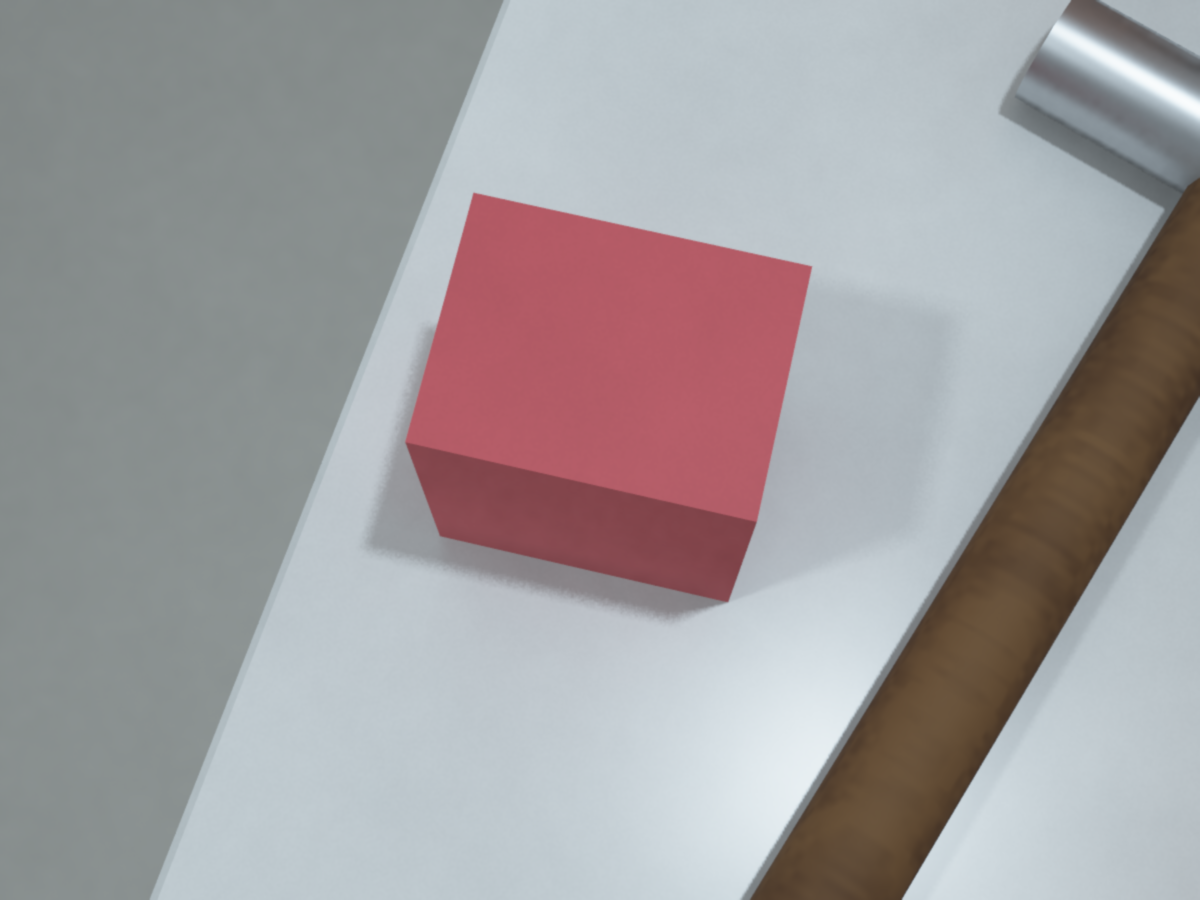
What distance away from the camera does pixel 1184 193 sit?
39.9cm

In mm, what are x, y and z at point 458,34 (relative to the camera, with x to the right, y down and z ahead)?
(-101, -297, 1313)

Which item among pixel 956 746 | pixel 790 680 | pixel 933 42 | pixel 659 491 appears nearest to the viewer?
pixel 659 491

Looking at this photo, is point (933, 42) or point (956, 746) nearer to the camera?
point (956, 746)

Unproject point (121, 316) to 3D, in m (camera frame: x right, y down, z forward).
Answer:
(-0.327, -0.091, 1.255)

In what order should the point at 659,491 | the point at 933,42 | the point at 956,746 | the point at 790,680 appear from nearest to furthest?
the point at 659,491 → the point at 956,746 → the point at 790,680 → the point at 933,42

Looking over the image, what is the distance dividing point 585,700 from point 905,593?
7.2 cm

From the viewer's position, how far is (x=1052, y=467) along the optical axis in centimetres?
37.2

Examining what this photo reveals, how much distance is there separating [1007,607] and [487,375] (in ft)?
0.381

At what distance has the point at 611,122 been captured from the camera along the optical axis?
41.9 centimetres

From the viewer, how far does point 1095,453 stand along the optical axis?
371 millimetres

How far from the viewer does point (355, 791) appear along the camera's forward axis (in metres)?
0.378

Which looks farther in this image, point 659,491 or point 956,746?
point 956,746

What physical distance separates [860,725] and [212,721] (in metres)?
0.876

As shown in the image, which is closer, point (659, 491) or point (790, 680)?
point (659, 491)

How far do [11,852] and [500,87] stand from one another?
34.71 inches

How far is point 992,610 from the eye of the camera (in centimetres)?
36.3

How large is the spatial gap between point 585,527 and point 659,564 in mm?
23

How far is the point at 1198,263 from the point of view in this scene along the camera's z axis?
0.383 m

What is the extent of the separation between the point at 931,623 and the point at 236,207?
38.76 inches

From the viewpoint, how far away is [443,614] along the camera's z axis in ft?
1.273

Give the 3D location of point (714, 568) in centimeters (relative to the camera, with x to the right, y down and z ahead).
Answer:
(2.3, 2.3, 36.1)

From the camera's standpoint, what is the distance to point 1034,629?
1.193 ft
